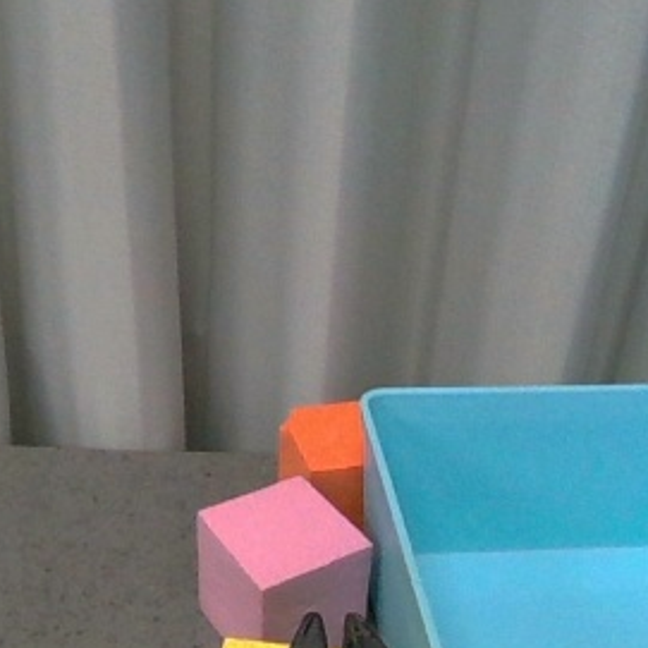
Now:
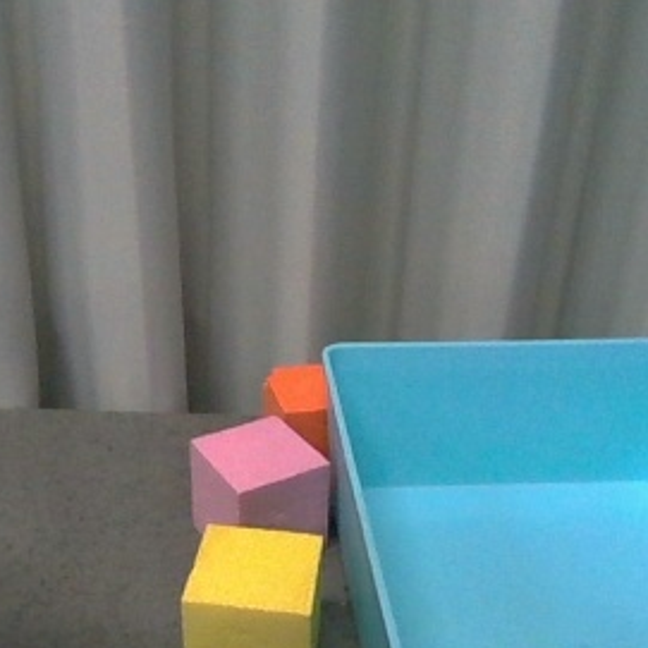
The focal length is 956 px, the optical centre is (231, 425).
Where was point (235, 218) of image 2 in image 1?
[244, 220]
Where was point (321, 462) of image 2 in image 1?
[360, 543]
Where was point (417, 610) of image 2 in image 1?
out of view
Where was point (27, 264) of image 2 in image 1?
out of view
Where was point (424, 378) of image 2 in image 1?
[481, 427]
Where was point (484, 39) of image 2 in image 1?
[556, 7]
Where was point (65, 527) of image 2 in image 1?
[43, 608]
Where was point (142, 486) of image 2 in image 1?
[135, 551]
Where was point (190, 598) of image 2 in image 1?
out of view
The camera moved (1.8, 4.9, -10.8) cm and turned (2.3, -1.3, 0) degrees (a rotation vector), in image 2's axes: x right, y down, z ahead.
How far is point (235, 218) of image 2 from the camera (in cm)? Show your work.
In image 1: (244, 220)
Lens distortion: small
Corrected for the turn = (244, 220) rotated by (-2.3, 1.3, 0) degrees = (266, 260)
Shift in y = 260 - 218 = 42 px
Pixels from centre = 260 - 425 = -165 px
Depth = (focal length * move down - pixels from centre * move ahead) / shift = (956 * 4.9 - (-165) * (-10.8)) / 42 = (4684.4 - 1782) / 42 = 2902.4 / 42 = 69.1 cm
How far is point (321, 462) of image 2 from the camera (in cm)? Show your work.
In image 1: (360, 543)
Lens distortion: small
Corrected for the turn = (360, 543) rotated by (-2.3, 1.3, 0) degrees = (383, 583)
Shift in y = 583 - 462 = 121 px
Pixels from centre = 583 - 425 = 158 px
Depth = (focal length * move down - pixels from centre * move ahead) / shift = (956 * 4.9 - 158 * (-10.8)) / 121 = (4684.4 - (-1706.4)) / 121 = 6390.8 / 121 = 52.8 cm
